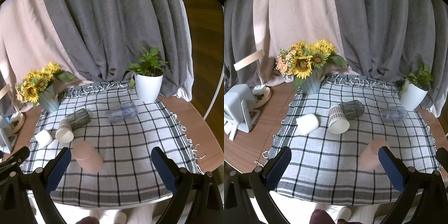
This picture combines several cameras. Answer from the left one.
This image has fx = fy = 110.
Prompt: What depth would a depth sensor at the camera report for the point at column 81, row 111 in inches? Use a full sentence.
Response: In this image, the depth of the point at column 81, row 111 is roughly 17.6 inches.

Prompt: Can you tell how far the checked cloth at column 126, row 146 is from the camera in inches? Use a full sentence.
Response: The scene depth at the checked cloth at column 126, row 146 is 14.1 inches.

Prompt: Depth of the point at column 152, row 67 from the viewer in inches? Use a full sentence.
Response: The point at column 152, row 67 lies at roughly 17.2 inches from the camera.

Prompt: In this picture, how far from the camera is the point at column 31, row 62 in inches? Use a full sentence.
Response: The scene depth at the point at column 31, row 62 is 17.5 inches.

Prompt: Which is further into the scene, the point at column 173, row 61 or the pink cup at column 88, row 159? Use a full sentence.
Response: As for the point at column 173, row 61 and the pink cup at column 88, row 159, the farther away is the point at column 173, row 61.

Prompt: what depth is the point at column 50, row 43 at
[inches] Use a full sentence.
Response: The point at column 50, row 43 is at a depth of 16.6 inches.

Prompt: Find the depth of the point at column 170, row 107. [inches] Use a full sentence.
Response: The point at column 170, row 107 sits 19.2 inches from the camera.

